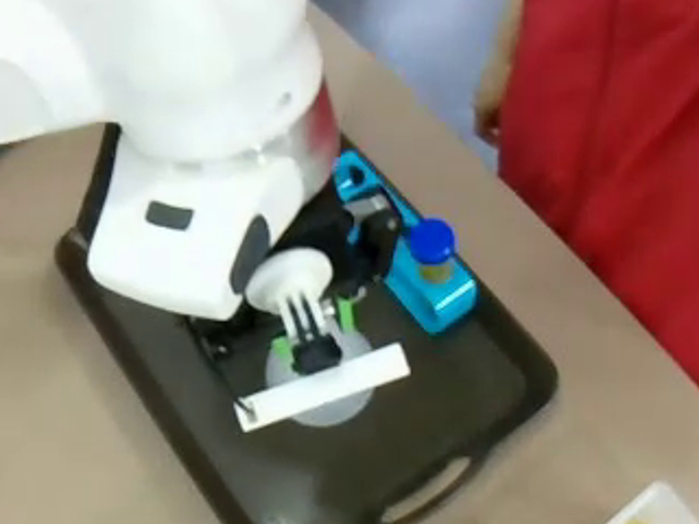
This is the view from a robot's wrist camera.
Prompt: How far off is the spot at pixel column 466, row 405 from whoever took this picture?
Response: 63 centimetres

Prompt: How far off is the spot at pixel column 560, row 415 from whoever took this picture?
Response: 63 centimetres

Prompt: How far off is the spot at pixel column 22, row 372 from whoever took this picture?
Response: 68 centimetres

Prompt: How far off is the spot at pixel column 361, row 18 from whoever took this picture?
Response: 209 centimetres

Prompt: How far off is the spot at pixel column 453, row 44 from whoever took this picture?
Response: 203 centimetres

